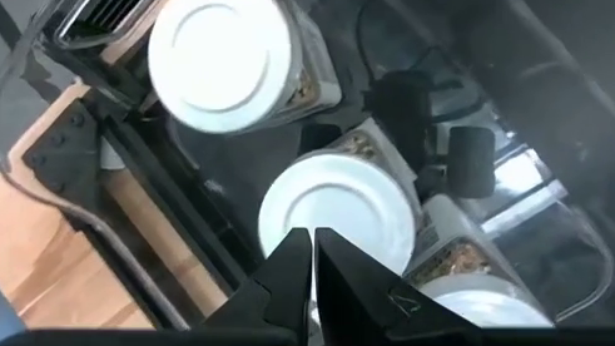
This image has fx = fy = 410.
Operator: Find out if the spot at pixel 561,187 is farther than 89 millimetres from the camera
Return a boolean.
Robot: true
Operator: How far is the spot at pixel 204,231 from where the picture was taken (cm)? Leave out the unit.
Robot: 23.2
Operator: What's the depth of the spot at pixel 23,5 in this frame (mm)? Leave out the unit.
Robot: 1168
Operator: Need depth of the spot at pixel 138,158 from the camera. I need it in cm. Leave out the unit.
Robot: 22.8
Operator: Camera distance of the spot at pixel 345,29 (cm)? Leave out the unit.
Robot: 21.3
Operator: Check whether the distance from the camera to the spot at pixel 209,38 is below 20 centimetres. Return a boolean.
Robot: true
